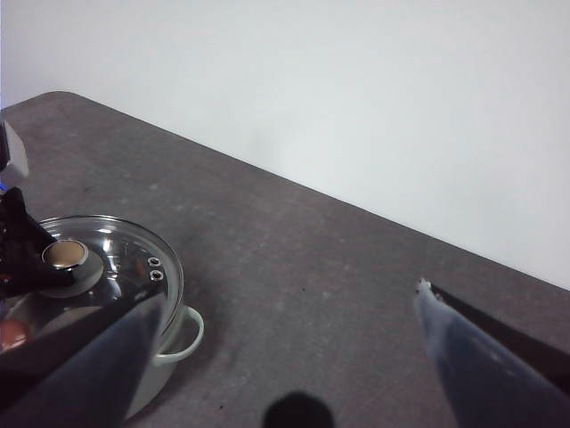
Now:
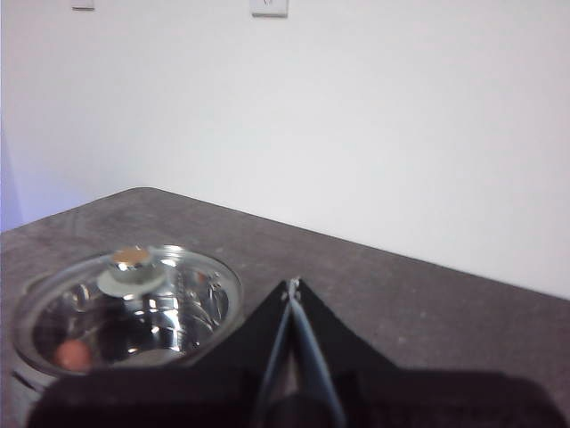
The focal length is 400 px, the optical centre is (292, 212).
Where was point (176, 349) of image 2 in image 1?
hidden
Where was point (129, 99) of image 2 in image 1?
out of view
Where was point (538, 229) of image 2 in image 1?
[459, 193]
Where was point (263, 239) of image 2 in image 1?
[200, 174]
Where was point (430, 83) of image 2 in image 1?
[388, 36]
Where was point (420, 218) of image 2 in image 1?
[358, 168]
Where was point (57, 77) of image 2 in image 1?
out of view
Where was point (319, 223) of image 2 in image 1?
[259, 158]
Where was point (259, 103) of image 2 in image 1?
[199, 20]
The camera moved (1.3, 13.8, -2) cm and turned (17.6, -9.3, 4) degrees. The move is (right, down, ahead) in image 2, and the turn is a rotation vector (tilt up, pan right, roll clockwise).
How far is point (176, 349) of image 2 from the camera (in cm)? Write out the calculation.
In image 1: hidden, so can't triangulate
Estimated depth ≈ 53.9 cm
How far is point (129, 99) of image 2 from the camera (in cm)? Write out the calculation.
In image 1: out of view, so can't triangulate
Estimated depth ≈ 107.4 cm
